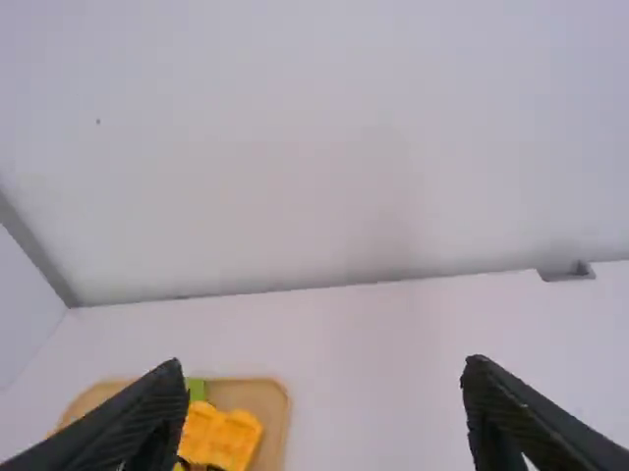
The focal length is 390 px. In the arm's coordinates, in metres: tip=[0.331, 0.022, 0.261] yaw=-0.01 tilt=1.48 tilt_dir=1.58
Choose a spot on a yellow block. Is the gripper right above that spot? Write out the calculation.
Yellow block: at (224, 439)
Going straight down, the gripper lands: below the picture
Gap right in the picture ≈ -0.143 m
Gap up in the picture ≈ 0.154 m
Picture right, in the arm's axes = (cos(yaw), sin(yaw)) = (cos(-0.01), sin(-0.01)) = (1.000, -0.010)
Picture up, in the arm's axes = (-sin(yaw), cos(yaw)) = (0.010, 1.000)
Move = gap right * picture right + gap up * picture up = -0.143 * (1.000, -0.010) + 0.154 * (0.010, 1.000) = (-0.141, 0.155) m
New position = tip + move = (0.331, 0.022) + (-0.141, 0.155) = (0.190, 0.177) m
Length of the move = sqrt((-0.141)^2 + 0.155^2) = 0.210 m
Lined up (within 0.02 m)? 0.210 >= 0.02, so no
